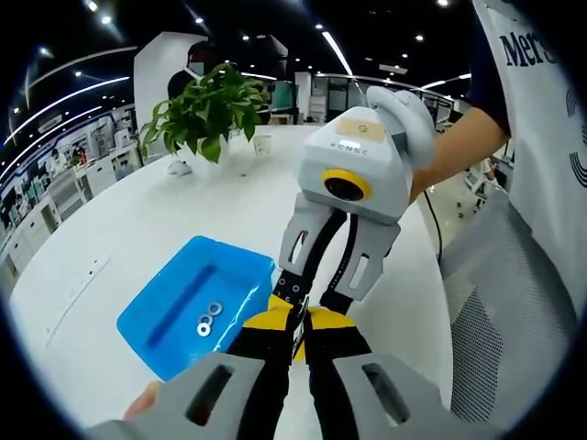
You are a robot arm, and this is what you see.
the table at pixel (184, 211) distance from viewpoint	39.0 centimetres
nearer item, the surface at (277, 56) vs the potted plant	the potted plant
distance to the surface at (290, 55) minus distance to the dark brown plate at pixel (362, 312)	dark brown plate not found
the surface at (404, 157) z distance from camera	10.1 centimetres
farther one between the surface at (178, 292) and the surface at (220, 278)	the surface at (220, 278)
